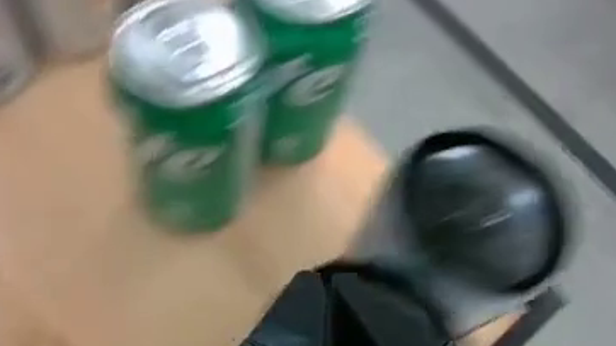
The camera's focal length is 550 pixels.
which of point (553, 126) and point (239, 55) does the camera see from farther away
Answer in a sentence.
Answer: Of point (553, 126) and point (239, 55), the one with the larger depth is point (553, 126).
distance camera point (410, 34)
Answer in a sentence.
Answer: In this image, the depth of point (410, 34) is roughly 173.7cm.
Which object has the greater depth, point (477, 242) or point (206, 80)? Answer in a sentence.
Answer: Between point (477, 242) and point (206, 80), the more distant from the lens is point (206, 80).
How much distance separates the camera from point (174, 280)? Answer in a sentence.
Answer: Point (174, 280) has a depth from the camera of 29.4cm.
